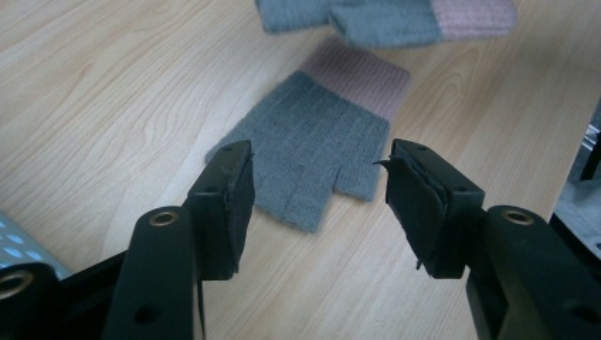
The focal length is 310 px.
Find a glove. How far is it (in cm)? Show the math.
Pixel: (316, 128)
Endpoints: (278, 87), (374, 183)
Size in the image = sqrt((374 - 278)^2 + (183 - 87)^2) = 136 px
Actual size ≈ 10.3 cm
Depth = focal length * actual size / size in the image = 310 * 10.3 / 136 = 23.5 cm
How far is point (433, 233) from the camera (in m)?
0.08
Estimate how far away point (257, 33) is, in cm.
26.5
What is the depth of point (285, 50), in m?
0.26
